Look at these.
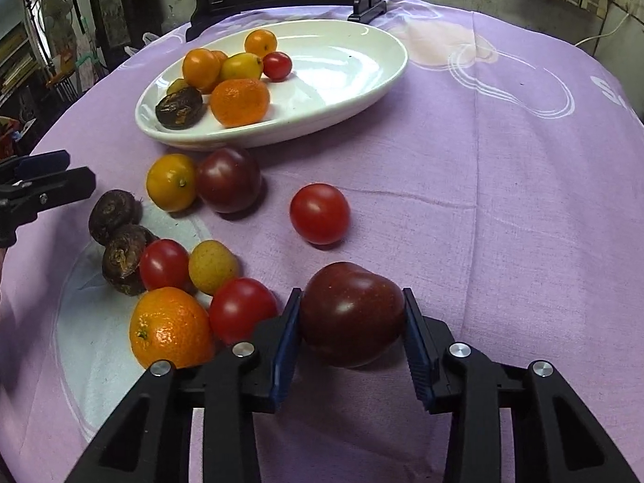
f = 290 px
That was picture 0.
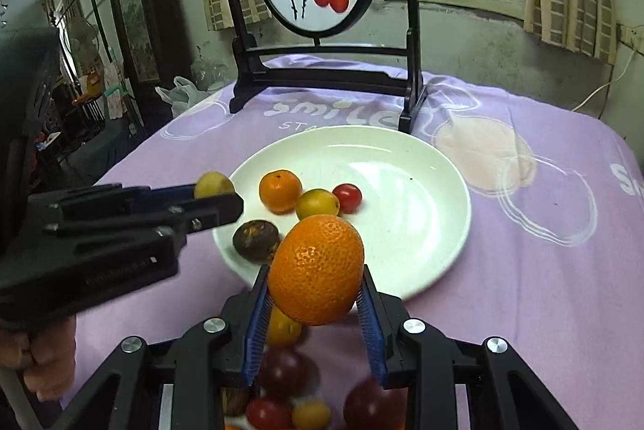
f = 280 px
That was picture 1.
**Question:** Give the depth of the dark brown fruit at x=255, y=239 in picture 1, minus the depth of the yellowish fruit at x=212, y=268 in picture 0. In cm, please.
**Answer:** 12.4 cm.

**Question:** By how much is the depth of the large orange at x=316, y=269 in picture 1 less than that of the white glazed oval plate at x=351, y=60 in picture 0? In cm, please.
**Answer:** 17.1 cm.

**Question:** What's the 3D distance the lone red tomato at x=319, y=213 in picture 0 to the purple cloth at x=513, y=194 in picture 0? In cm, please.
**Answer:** Approx. 12.3 cm.

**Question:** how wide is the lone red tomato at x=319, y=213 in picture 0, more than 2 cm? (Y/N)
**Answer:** Y.

